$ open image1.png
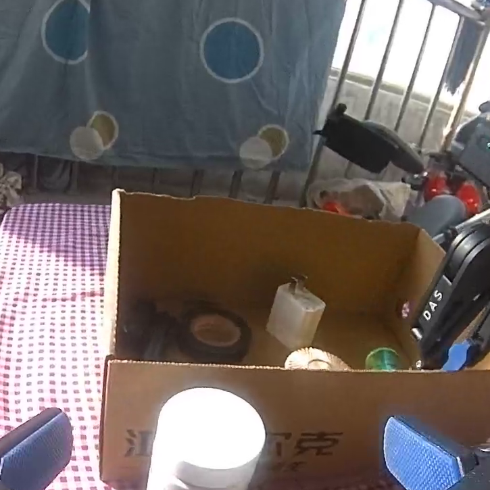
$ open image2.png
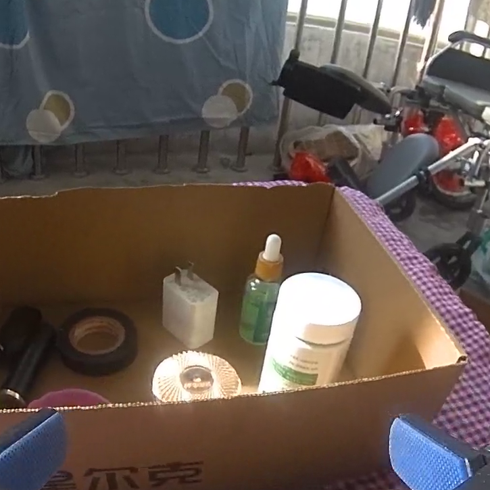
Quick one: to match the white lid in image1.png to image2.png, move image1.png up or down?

Up

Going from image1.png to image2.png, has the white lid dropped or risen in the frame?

Risen

